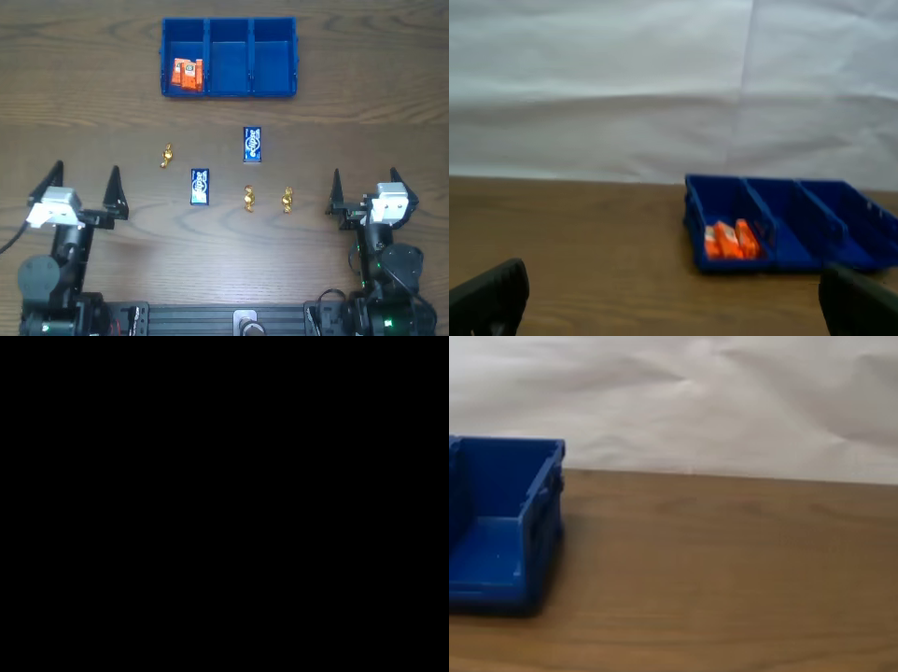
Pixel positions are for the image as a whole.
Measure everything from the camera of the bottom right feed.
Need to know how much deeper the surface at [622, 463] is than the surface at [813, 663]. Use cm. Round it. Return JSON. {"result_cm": 27}
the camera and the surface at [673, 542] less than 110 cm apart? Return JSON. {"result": true}
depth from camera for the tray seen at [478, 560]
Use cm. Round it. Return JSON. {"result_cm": 43}
